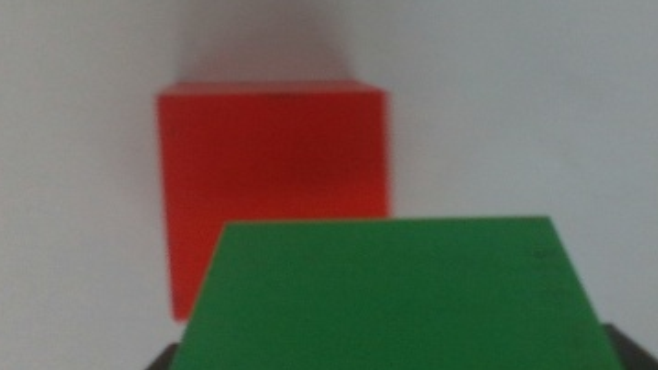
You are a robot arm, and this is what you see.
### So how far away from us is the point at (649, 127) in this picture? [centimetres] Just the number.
22.7

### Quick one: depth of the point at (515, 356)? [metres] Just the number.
0.098

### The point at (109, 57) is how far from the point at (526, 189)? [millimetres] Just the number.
116

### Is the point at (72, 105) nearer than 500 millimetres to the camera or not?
Yes.

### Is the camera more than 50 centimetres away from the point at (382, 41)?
No.

